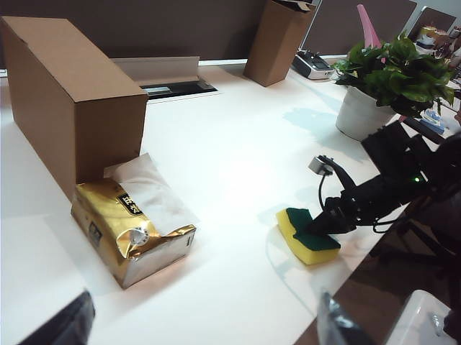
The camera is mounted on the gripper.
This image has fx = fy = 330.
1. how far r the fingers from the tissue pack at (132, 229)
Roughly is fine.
About 0.31 m.
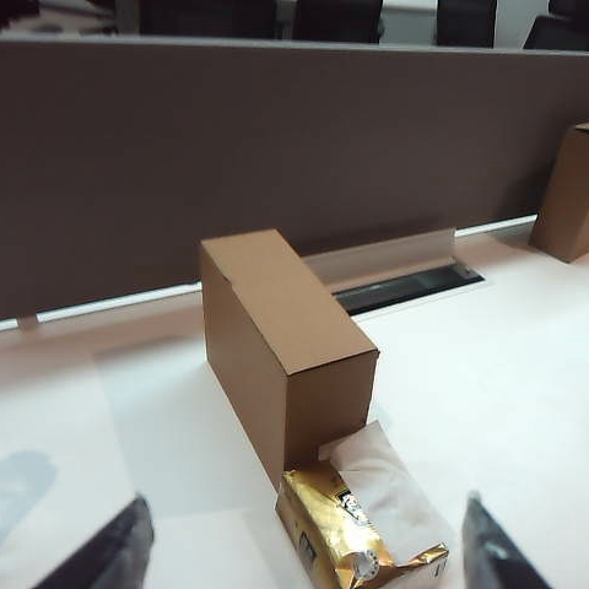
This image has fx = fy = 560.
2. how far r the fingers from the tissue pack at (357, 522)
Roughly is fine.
About 0.41 m.
